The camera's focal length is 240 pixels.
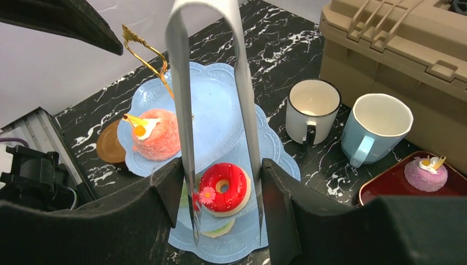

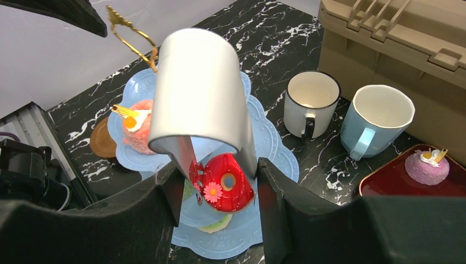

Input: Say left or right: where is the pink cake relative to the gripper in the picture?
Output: right
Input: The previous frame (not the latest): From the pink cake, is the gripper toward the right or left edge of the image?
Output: right
